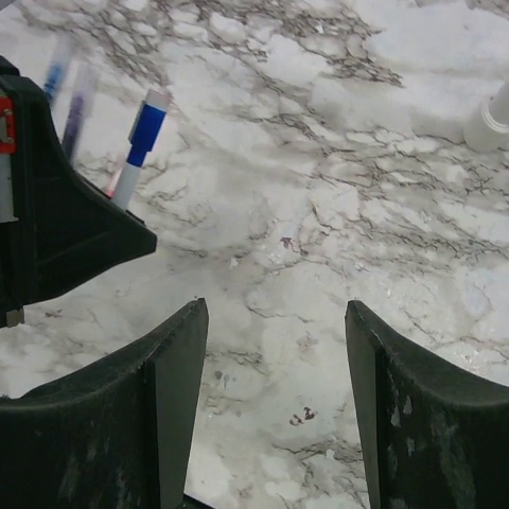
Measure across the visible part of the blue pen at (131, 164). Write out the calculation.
Real size ≈ 6.4 cm
Endpoints: (116, 205), (159, 94)
Size in pixels = √((159 - 116)² + (205 - 94)²) = 119 px
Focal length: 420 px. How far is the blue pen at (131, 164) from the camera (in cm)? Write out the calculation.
Distance from the camera = focal length × real size / size in pixels = 420 × 6.4 / 119 = 22.6 cm
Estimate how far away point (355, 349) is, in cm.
12.2
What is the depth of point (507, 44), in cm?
36.4
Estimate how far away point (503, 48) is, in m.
0.364
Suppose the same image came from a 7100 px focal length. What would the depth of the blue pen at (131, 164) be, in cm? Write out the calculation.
Distance from the camera = focal length × real size / size in pixels = 7100 × 6.4 / 119 = 381.8 cm
